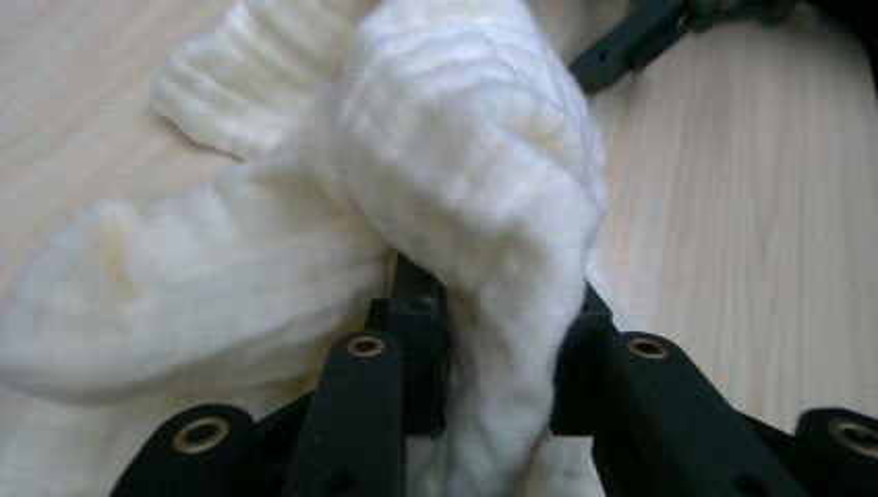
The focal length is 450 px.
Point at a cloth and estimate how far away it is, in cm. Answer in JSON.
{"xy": [398, 108], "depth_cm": 9.1}
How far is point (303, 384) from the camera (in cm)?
9.7
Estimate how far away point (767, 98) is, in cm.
21.2
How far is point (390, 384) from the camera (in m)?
0.063
